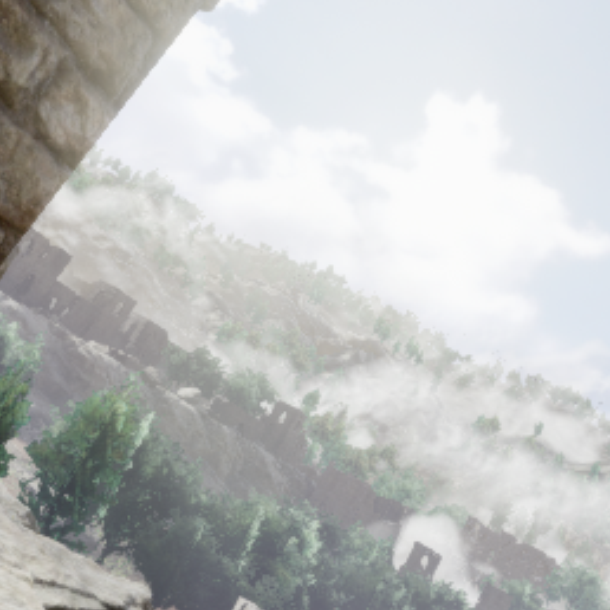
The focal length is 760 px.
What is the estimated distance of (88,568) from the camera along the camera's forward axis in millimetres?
17603

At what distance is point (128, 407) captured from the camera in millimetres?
44755

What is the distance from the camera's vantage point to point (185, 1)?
332 centimetres

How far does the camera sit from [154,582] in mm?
58760

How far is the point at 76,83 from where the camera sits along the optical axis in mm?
3057

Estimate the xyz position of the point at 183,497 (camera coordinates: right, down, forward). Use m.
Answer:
(-8.69, 13.64, 62.94)

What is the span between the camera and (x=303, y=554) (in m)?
67.1

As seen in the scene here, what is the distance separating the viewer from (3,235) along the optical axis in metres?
3.11

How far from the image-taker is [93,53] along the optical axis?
3.05m

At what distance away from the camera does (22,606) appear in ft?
35.9

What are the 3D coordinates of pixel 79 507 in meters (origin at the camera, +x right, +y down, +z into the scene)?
(-11.38, 9.82, 44.17)
